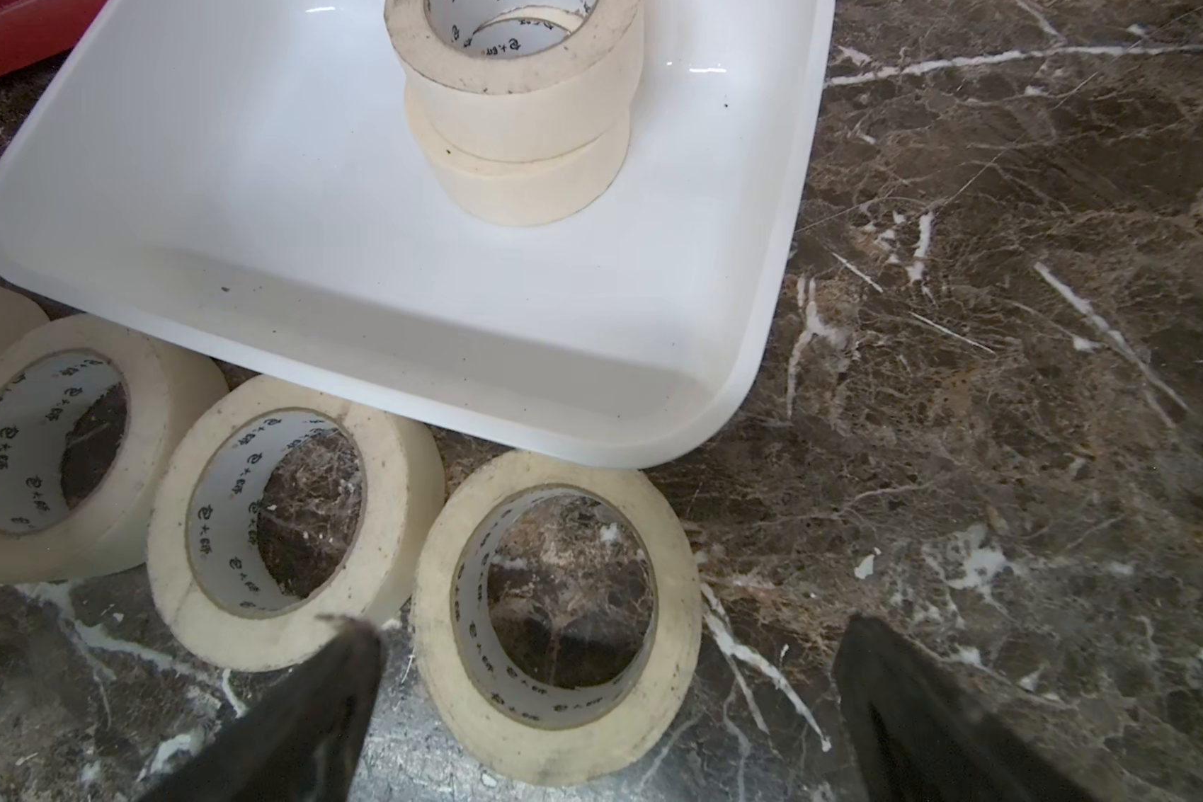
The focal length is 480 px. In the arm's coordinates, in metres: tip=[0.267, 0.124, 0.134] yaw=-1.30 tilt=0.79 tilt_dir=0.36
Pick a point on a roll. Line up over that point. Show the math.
Roll: at (553, 735)
Spot straight below the gripper: (639, 590)
Error right in the image ≈ -0.030 m
Error up in the image ≈ -0.042 m
Image right, in the arm's axes = (cos(yaw), sin(yaw)) = (cos(-1.30), sin(-1.30)) = (0.267, -0.964)
Image up, in the arm's axes = (-sin(yaw), cos(yaw)) = (0.964, 0.267)
Move = error right × image right + error up × image up = -0.030 × (0.267, -0.964) + (-0.042) × (0.964, 0.267) = (-0.048, 0.018) m
Target = tip + move = (0.267, 0.124) + (-0.048, 0.018) = (0.219, 0.142) m
Distance to move = √((-0.048)² + 0.018²) = 0.051 m
Lined up before moving (within 0.02 m)? 0.051 ≥ 0.02, so no
